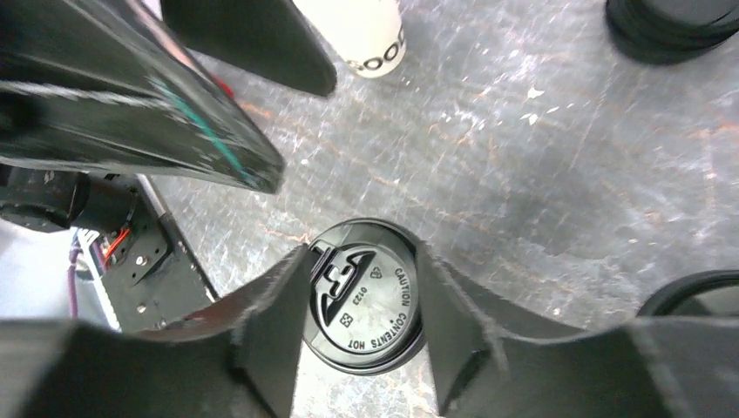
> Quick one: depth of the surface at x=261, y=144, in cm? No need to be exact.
Around 10cm.
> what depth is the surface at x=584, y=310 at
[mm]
Around 270mm.
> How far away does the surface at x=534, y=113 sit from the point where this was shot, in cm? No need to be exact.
Around 32cm.
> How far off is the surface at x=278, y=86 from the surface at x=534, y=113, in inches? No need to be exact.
Around 11in.
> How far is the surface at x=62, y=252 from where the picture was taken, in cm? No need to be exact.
Around 50cm.
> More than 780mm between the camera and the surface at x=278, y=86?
No.
